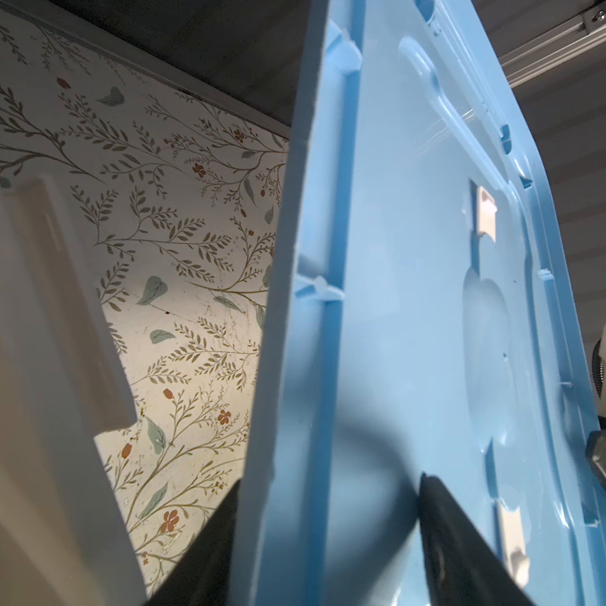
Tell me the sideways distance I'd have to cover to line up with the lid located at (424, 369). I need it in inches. right by 1.2 inches
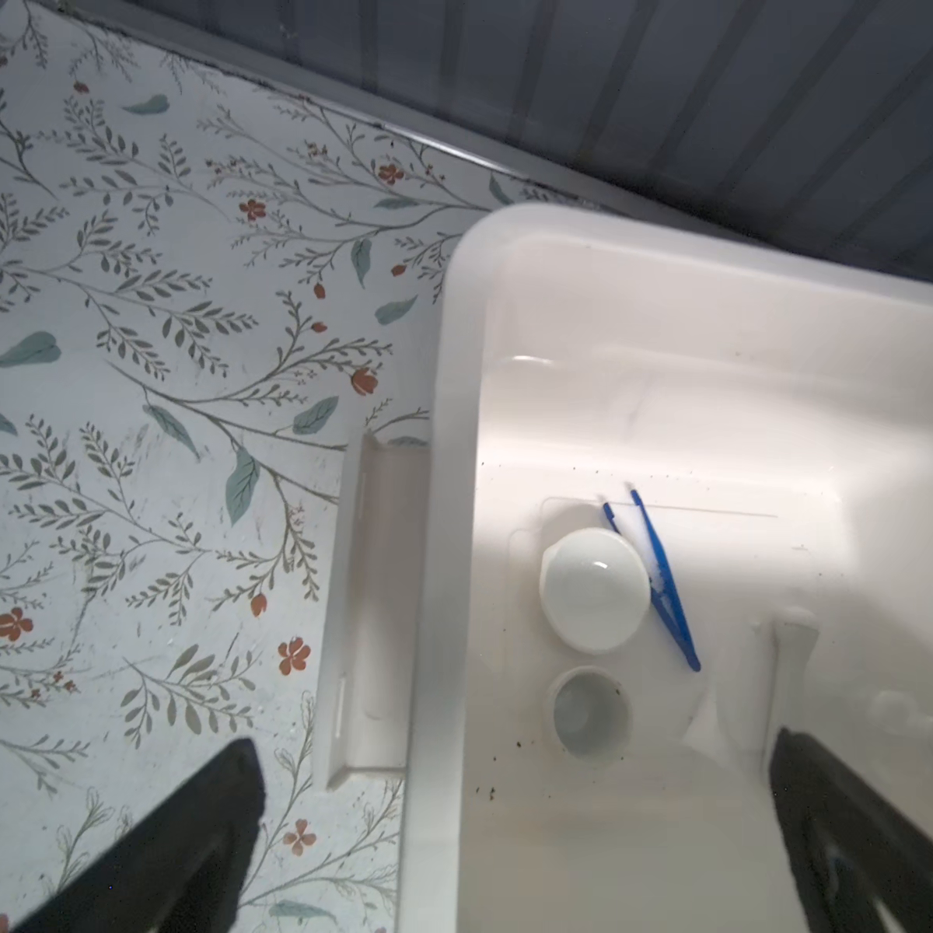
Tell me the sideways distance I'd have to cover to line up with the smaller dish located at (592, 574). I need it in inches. right by 1.8 inches
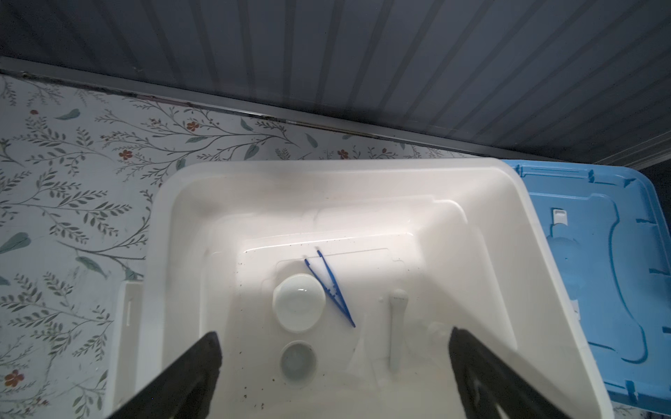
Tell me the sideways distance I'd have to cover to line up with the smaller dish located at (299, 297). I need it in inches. left by 1.7 inches
